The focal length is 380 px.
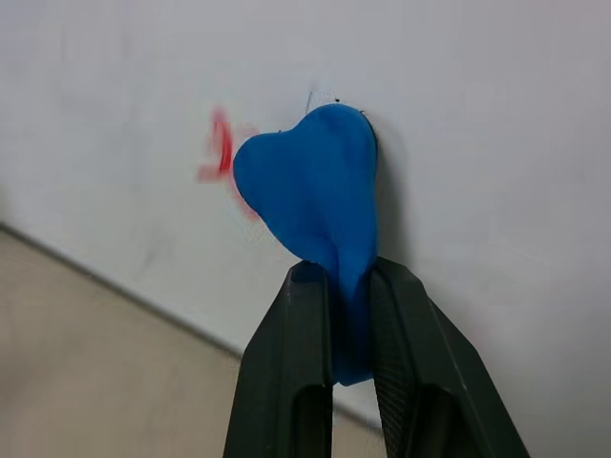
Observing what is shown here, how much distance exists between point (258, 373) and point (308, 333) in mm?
11

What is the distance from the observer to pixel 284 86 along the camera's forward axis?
0.10 metres

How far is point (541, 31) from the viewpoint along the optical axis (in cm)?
7.3

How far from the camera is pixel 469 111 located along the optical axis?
0.277 feet

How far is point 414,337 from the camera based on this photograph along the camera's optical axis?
0.07m

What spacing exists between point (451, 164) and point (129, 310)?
0.487 ft

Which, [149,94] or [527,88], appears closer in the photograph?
[527,88]

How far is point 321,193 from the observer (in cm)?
9.1

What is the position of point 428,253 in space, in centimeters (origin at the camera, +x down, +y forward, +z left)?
(0.7, 10.4, -3.5)

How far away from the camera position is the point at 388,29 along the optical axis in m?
0.08

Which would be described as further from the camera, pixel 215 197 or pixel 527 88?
pixel 215 197

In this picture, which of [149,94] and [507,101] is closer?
[507,101]

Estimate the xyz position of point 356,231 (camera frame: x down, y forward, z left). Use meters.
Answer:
(0.001, 0.087, -0.013)

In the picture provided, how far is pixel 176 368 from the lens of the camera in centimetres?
15.9

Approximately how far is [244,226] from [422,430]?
8.4cm

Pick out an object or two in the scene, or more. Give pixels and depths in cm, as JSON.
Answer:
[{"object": "eraser", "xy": [313, 195], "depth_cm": 9.2}]

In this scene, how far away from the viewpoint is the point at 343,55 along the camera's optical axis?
91 millimetres

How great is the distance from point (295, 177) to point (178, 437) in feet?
0.39
